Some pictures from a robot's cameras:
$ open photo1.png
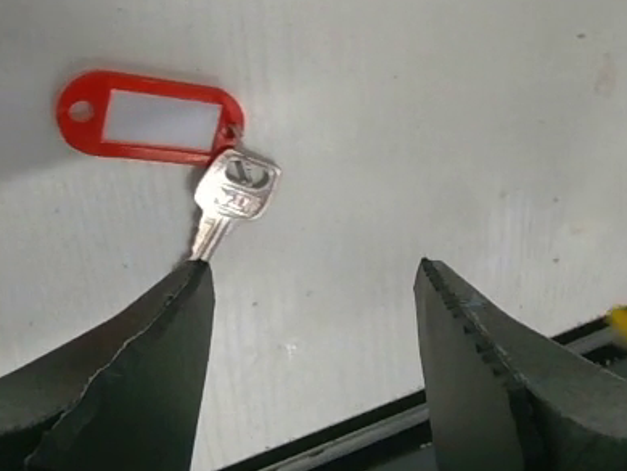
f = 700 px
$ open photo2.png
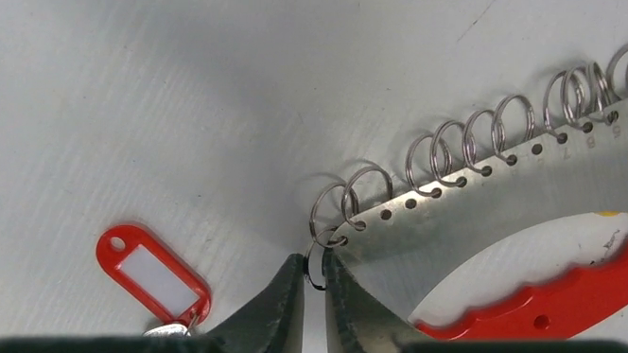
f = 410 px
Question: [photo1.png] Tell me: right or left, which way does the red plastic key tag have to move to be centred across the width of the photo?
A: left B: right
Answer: B

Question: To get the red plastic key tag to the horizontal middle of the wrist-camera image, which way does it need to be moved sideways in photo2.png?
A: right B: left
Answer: A

